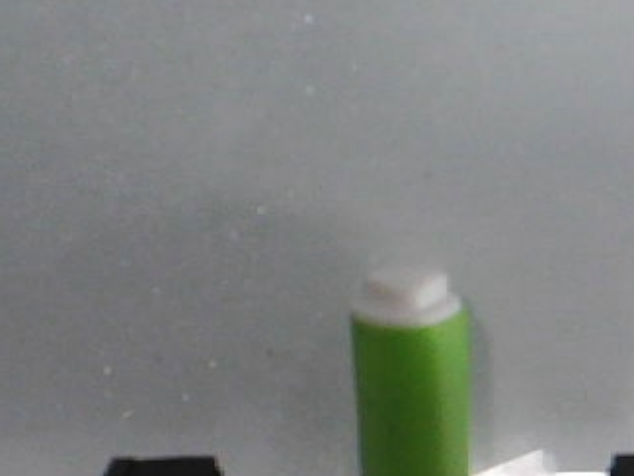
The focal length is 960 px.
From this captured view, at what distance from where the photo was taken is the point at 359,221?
0.138m

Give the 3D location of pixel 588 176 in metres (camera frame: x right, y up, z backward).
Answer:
(0.039, 0.009, -0.135)

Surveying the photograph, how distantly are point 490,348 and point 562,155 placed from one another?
0.030m

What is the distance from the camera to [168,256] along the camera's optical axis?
0.140 m

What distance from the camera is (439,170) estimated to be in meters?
0.136

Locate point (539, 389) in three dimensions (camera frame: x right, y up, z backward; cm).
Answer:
(3.3, -2.3, -14.0)

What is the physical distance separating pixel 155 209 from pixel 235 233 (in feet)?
0.038

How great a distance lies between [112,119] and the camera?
5.41 inches

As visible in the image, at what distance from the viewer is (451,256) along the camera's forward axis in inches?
5.43

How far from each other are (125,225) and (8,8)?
33 millimetres

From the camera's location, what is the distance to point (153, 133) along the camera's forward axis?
0.137m

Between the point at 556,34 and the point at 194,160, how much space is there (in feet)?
0.176

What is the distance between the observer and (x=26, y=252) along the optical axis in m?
0.141

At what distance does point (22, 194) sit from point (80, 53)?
0.070ft

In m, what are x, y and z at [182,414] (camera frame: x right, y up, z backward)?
(-0.020, -0.026, -0.144)

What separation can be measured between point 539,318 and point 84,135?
0.070m

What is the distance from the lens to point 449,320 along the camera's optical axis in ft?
0.434

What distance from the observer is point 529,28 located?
13.3cm
